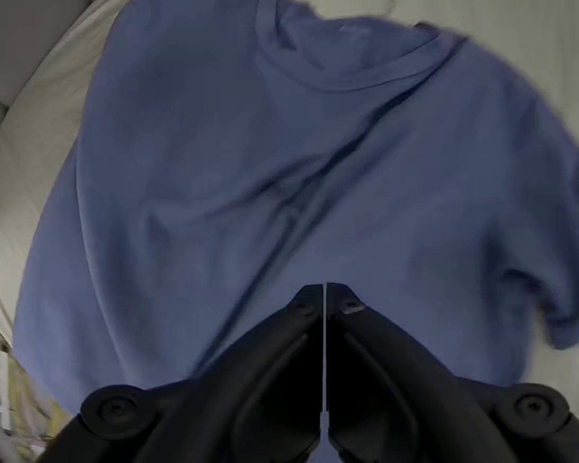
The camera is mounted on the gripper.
Question: need distance the spot at pixel (525, 164) to the spot at pixel (416, 179)
Use inches.
Answer: approx. 3.8 inches

Question: From this vantage point, how far off is the spot at pixel (557, 77) (inches)?
Answer: approx. 7.9 inches

Question: What's the distance to the spot at pixel (525, 164) from the camera position (inches)?
Answer: approx. 7.0 inches

Question: For the log: distance between the spot at pixel (420, 210) and the spot at pixel (557, 77) (inches)?
Answer: approx. 9.6 inches

Question: Depth reading at the spot at pixel (420, 210) (inches)?
Answer: approx. 7.1 inches

Question: depth of the spot at pixel (416, 179)
Use inches.
Answer: approx. 7.2 inches

Question: I want to know how far the spot at pixel (486, 298) is from the spot at pixel (273, 135). Use inches.
Answer: approx. 7.3 inches

Question: Distance of the spot at pixel (486, 298) from the lens (inches)?
Answer: approx. 7.0 inches

